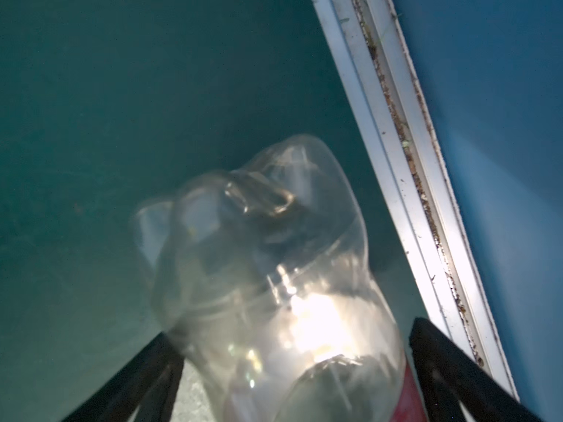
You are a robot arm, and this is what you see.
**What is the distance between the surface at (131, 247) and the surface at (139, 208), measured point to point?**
0.7 inches

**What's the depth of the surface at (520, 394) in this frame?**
5.8 inches

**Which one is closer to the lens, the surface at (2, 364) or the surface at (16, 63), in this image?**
The surface at (16, 63)

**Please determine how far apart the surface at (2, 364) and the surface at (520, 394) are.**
10.6 inches

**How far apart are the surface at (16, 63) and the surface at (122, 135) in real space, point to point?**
1.7 inches

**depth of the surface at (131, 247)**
4.4 inches

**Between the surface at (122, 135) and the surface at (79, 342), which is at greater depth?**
The surface at (79, 342)

